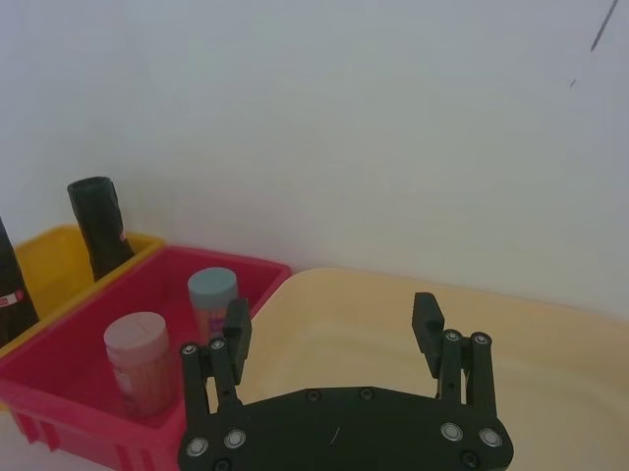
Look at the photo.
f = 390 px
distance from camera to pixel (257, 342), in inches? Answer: 14.3 inches
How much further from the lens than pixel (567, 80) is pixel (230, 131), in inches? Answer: 5.0 inches
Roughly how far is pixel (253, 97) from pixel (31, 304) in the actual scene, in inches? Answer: 12.2 inches
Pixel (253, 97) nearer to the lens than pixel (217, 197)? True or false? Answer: true
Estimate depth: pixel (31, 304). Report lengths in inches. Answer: 15.3 inches
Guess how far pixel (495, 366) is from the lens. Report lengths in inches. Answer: 15.4 inches
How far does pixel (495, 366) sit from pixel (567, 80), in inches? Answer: 10.7 inches
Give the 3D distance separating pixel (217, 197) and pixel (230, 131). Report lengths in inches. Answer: 3.3 inches
